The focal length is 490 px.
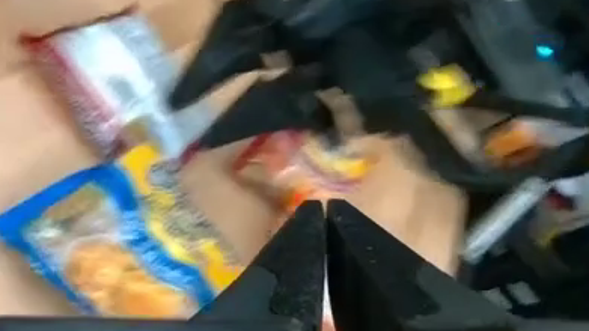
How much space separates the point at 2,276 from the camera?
28.2 cm

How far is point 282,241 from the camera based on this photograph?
3.31 inches

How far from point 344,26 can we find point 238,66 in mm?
69

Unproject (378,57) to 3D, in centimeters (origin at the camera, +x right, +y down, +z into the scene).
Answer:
(5.2, -6.7, 30.2)

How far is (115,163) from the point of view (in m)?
0.334

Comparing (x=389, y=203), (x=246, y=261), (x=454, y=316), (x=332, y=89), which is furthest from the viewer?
(x=389, y=203)

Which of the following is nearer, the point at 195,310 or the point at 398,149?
the point at 195,310

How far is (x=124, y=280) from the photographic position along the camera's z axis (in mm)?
296

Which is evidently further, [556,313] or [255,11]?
[556,313]

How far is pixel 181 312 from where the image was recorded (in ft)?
1.011

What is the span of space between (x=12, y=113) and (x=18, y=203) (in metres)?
0.068

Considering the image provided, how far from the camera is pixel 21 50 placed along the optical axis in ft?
1.155

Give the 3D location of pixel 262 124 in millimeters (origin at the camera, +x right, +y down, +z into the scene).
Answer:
(-23, -30, 344)

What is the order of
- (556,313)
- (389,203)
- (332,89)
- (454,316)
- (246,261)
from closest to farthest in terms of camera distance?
(454,316), (332,89), (246,261), (389,203), (556,313)

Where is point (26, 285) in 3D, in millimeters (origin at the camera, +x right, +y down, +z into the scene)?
(-160, 71, 289)

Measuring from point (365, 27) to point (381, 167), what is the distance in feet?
1.160

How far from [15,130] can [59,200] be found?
66 millimetres

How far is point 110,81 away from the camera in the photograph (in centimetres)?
35.5

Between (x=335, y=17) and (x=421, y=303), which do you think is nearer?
(x=421, y=303)

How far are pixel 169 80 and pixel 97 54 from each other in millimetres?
66

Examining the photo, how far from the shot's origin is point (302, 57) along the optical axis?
0.305 meters

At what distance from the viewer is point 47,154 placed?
1.091ft

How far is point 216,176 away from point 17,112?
0.550 feet
